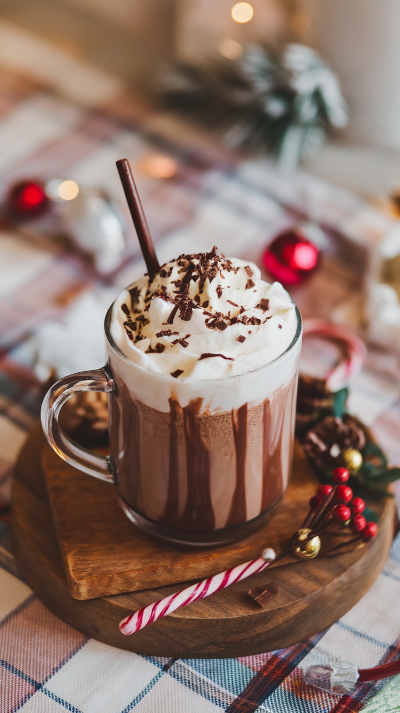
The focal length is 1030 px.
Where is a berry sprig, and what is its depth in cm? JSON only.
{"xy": [338, 509], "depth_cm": 46.4}
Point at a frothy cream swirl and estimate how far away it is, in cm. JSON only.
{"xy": [203, 319], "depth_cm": 43.9}
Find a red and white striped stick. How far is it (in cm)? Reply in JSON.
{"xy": [194, 593], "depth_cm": 45.7}
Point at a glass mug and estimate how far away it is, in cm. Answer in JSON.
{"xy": [189, 443], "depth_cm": 43.9}
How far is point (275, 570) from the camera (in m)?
0.473
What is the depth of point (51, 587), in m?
0.474
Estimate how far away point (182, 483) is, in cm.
45.1
